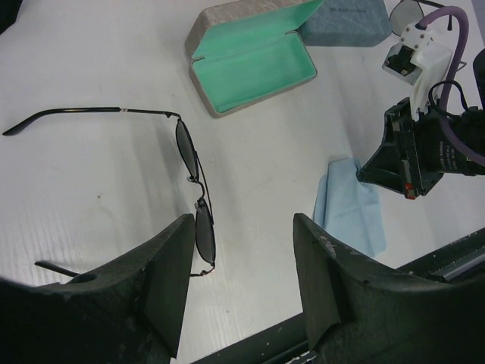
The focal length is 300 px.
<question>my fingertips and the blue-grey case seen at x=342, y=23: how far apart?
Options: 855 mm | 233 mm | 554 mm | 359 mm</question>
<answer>359 mm</answer>
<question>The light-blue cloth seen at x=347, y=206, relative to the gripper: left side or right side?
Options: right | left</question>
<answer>right</answer>
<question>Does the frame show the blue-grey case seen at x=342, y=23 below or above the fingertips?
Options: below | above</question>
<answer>above</answer>
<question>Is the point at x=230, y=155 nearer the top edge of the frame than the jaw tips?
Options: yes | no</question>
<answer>yes</answer>
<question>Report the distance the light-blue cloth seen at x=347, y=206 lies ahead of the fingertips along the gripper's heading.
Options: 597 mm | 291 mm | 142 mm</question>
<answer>142 mm</answer>
